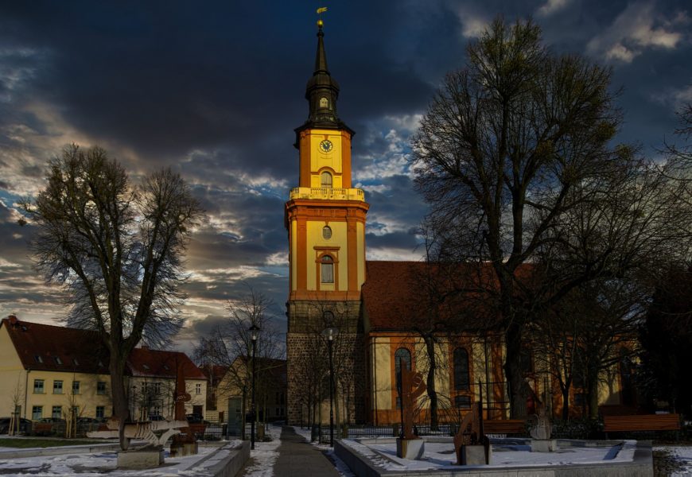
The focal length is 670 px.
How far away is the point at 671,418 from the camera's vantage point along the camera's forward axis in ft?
62.1

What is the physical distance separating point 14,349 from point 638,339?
141 ft

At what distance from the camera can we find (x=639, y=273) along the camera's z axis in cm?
1941

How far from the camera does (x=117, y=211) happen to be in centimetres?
3356

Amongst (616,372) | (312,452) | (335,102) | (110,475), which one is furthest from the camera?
(335,102)

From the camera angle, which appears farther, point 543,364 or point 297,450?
point 543,364

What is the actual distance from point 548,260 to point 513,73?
265 inches

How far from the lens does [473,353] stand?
44.4m

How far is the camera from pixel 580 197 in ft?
72.1

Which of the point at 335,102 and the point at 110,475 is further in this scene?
the point at 335,102

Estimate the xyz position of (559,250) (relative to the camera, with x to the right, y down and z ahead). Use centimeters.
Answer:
(700, 38, 2189)

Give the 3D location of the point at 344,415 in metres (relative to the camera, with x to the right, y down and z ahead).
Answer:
(-0.13, 11.30, 42.66)

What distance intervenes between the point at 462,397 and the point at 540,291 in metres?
24.2

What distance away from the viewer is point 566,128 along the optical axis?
22703mm

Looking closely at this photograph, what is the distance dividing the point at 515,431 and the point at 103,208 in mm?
22499

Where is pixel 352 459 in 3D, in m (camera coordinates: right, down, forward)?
(0.16, 5.10, 15.43)

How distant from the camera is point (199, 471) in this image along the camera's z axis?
12109mm

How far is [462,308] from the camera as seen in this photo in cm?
2391

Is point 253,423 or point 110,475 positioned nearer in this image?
point 110,475

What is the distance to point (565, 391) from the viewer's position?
2856cm

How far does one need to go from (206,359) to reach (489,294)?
87.8 feet

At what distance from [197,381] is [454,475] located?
6550cm

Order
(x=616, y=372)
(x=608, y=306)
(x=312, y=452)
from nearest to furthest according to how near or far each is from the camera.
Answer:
1. (x=312, y=452)
2. (x=608, y=306)
3. (x=616, y=372)
